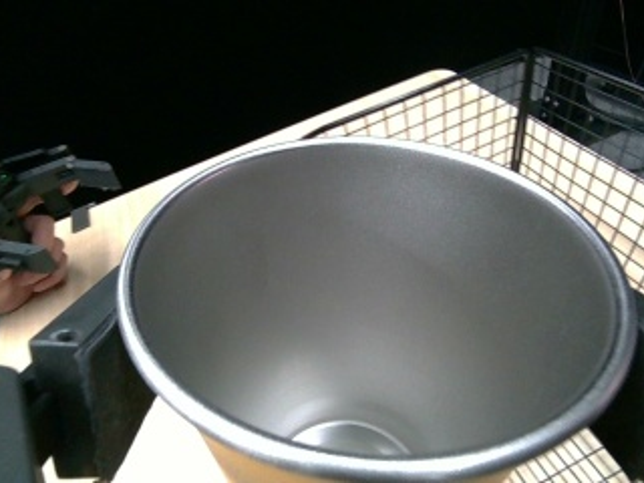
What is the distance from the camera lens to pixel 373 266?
118mm

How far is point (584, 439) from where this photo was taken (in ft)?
0.848

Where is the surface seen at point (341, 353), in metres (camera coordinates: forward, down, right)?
(0.131, 0.033, 0.006)

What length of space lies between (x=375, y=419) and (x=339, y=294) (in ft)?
0.146

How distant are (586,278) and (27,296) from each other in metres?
0.487

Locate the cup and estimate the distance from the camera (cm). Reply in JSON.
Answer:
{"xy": [377, 302], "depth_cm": 12.2}

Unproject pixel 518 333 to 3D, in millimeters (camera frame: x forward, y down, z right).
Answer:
(92, 19, 41)

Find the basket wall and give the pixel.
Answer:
(588,202)

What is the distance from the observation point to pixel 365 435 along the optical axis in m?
0.134

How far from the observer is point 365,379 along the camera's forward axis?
0.439 feet

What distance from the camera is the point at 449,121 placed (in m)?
0.504

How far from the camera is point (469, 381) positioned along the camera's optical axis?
4.04 inches

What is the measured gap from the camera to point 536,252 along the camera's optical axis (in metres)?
0.088

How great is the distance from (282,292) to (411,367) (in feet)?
0.138

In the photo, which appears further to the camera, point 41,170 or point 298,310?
point 41,170

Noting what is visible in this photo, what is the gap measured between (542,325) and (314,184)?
0.057m

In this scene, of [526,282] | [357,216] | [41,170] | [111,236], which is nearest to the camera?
[526,282]

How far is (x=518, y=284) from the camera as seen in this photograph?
0.092 m

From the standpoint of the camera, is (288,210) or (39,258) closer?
(288,210)
